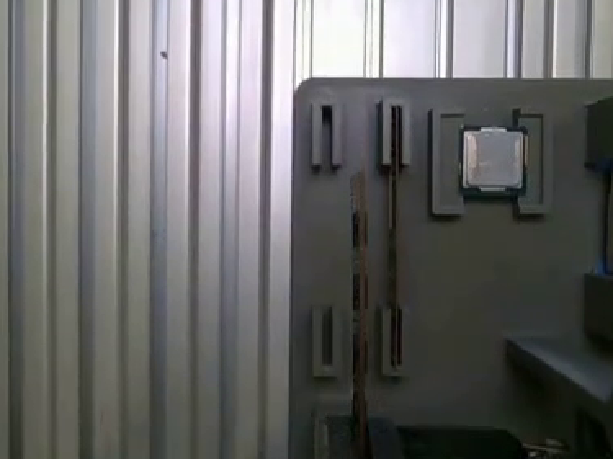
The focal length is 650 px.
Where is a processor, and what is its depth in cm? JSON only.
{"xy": [492, 159], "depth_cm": 34.2}
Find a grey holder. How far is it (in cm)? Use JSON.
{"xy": [442, 327], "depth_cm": 35.7}
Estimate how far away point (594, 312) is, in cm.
34.6
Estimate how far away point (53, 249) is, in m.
0.357
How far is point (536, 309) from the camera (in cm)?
35.7
